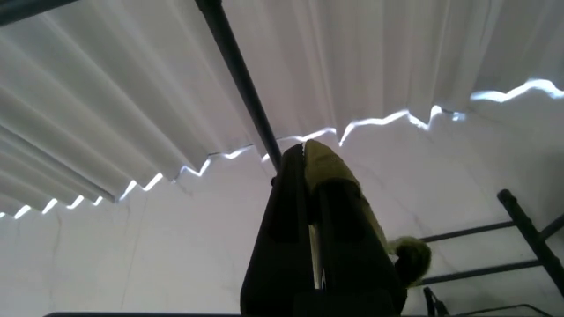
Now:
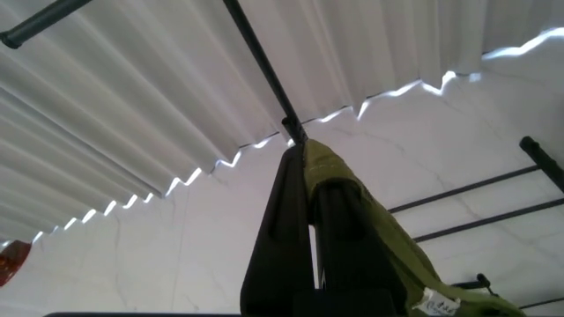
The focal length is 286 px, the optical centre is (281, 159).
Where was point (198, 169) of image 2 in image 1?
[159, 174]
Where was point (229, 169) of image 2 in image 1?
[195, 177]
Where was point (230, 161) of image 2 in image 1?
[197, 169]
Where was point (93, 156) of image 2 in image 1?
[32, 151]
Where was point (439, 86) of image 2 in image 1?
[426, 121]
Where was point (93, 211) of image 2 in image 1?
[28, 208]
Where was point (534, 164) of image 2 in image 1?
[510, 219]
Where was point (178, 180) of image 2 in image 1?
[135, 184]
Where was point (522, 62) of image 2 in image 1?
[507, 108]
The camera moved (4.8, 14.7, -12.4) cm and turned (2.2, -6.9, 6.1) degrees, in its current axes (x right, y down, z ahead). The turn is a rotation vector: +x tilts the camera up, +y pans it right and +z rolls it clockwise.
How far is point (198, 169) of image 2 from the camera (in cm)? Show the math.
Match in image 1: (159, 174)
Lens distortion: small
Corrected for the turn = (159, 174) rotated by (-2.2, 6.9, -6.1) degrees = (200, 195)
Disparity in y = 195 - 169 = 26 px
Pixels from centre = 195 - 159 = 36 px
Depth = (focal length × move down - pixels from centre × move ahead) / disparity = (286 × 14.7 - 36 × (-12.4)) / 26 = (4204.2 - (-446.4)) / 26 = 4650.6 / 26 = 178.9 cm
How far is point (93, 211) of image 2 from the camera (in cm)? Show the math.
Match in image 1: (28, 208)
Lens distortion: small
Corrected for the turn = (28, 208) rotated by (-2.2, 6.9, -6.1) degrees = (88, 237)
Disparity in y = 237 - 211 = 26 px
Pixels from centre = 237 - 159 = 78 px
Depth = (focal length × move down - pixels from centre × move ahead) / disparity = (286 × 14.7 - 78 × (-12.4)) / 26 = (4204.2 - (-967.2)) / 26 = 5171.4 / 26 = 198.9 cm
